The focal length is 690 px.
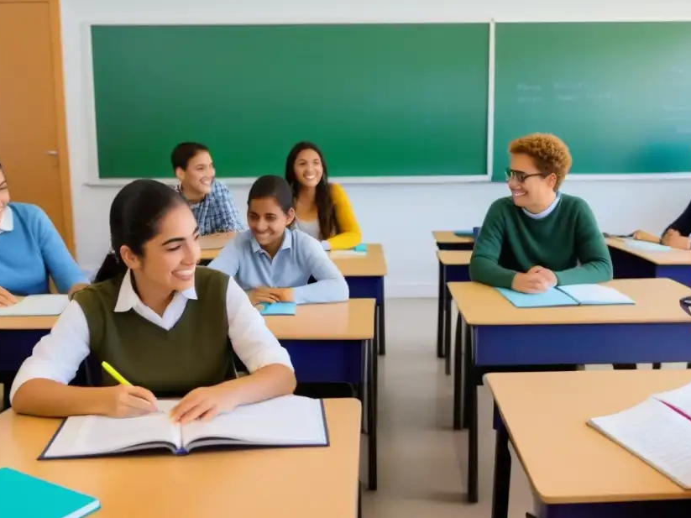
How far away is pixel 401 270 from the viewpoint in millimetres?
5287

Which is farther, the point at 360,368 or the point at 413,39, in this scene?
the point at 413,39

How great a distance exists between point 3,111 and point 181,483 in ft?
15.9

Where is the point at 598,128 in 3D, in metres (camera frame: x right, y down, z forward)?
(1.86, -0.96, 4.94)

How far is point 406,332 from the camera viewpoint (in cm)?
434

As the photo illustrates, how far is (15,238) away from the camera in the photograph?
264 cm

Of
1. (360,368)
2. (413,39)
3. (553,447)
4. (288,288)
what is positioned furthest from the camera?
(413,39)

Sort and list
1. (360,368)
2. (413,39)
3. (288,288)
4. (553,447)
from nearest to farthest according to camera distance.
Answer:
(553,447)
(360,368)
(288,288)
(413,39)

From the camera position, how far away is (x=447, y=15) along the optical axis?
15.9 ft

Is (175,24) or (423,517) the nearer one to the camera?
(423,517)

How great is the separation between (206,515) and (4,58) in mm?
4996

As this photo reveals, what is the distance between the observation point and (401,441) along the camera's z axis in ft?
9.03

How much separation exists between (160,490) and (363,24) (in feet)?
14.1

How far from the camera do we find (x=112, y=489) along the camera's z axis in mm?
1122

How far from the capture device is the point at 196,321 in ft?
5.27

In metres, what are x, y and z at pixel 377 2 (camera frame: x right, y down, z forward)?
(0.23, -1.83, 4.85)

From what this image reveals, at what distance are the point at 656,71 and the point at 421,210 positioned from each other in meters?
1.98

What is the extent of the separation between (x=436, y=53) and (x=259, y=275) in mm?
2953

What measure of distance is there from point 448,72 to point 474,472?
11.0 ft

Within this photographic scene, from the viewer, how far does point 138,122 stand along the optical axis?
200 inches

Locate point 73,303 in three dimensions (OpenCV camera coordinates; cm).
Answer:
(-61, 10, 157)

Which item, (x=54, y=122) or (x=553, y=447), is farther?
(x=54, y=122)

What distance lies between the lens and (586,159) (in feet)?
16.4
